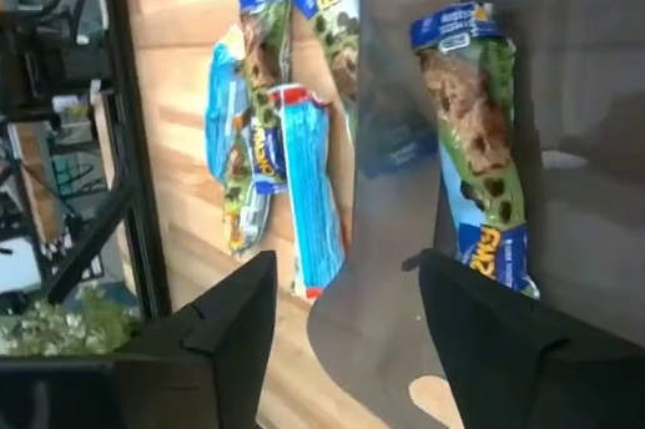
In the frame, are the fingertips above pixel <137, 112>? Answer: No.
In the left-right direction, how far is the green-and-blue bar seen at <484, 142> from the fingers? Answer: The lateral shift required before the jaws line up with the green-and-blue bar seen at <484, 142> is 2.0 inches right.
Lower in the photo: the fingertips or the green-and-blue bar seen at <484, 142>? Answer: In the photo, the fingertips appear lower than the green-and-blue bar seen at <484, 142>.
